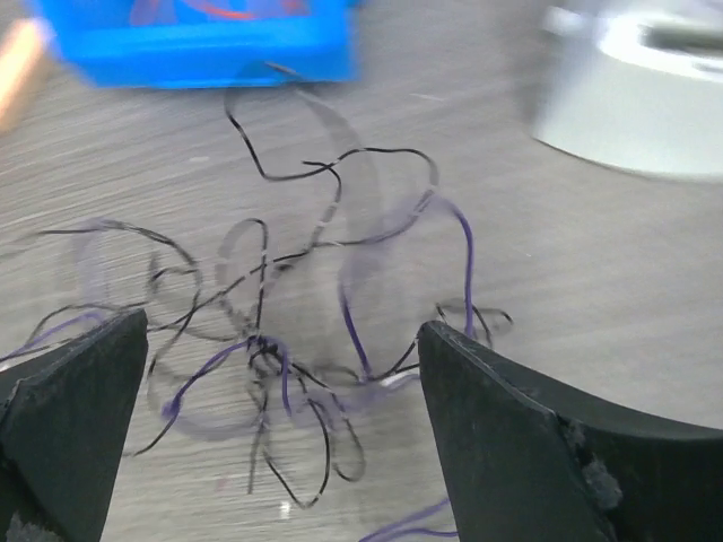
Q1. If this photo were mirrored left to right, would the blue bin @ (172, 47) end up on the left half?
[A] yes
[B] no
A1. [B]

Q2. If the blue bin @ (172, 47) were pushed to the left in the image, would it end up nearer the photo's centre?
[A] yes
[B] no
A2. [B]

